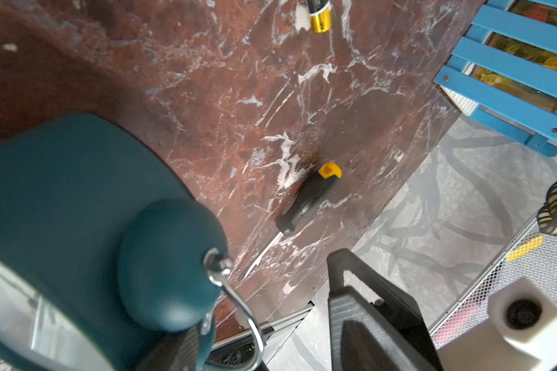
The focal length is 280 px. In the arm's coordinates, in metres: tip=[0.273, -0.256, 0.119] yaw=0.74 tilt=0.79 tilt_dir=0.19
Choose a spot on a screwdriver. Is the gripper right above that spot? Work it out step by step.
Screwdriver: pixel (320, 181)
Going straight down, the gripper lands at: (136, 159)
Gap right in the image ≈ 0.145 m
Gap up in the image ≈ -0.108 m
Image right, in the arm's axes = (cos(yaw), sin(yaw)) = (cos(0.74), sin(0.74)) = (0.738, 0.674)
Image up, in the arm's axes = (-sin(yaw), cos(yaw)) = (-0.674, 0.738)
Move = gap right * image right + gap up * image up = 0.145 * (0.738, 0.674) + (-0.108) * (-0.674, 0.738) = (0.180, 0.018) m
Goal = tip + move = (0.273, -0.256) + (0.180, 0.018) = (0.453, -0.238) m
Distance to move = sqrt(0.180^2 + 0.018^2) = 0.181 m
Lined up (within 0.02 m)? 0.181 >= 0.02, so no
